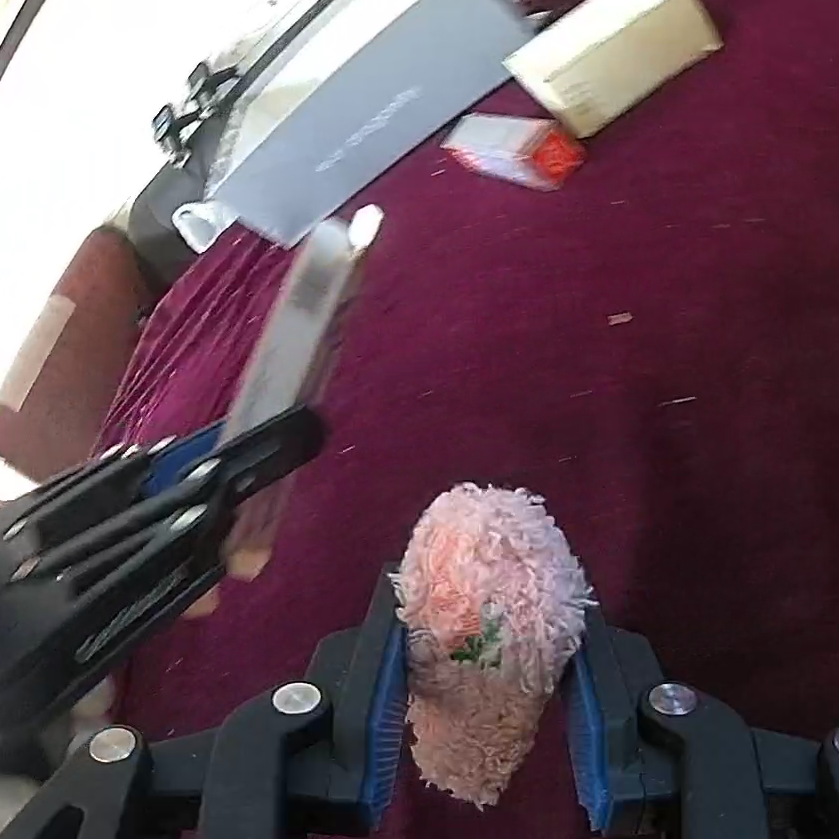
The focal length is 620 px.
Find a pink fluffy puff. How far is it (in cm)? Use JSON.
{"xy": [491, 586], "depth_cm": 8.4}
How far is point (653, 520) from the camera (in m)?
0.178
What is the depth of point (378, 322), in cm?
34.9
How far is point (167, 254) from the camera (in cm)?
161.4
